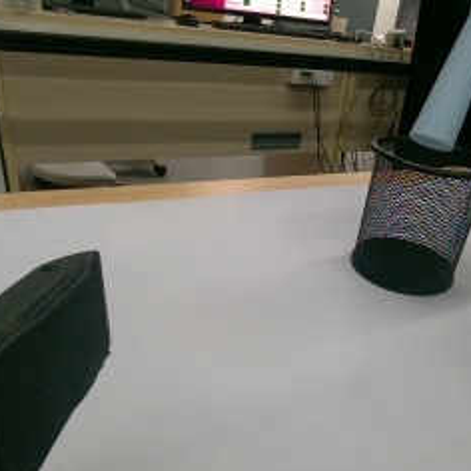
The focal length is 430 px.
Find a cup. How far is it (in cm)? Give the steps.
Pixel: (428, 182)
Opposite edges: (366, 208), (469, 228)
Apparent size = sqrt((469 - 366)**2 + (228 - 208)**2) = 105 px
Physical size ~ 7.3 cm
Depth = focal length * physical size / apparent size = 430 * 7.3 / 105 = 29.9 cm
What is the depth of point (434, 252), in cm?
30.6
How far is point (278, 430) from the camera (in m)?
0.203
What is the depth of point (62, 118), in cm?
129.8
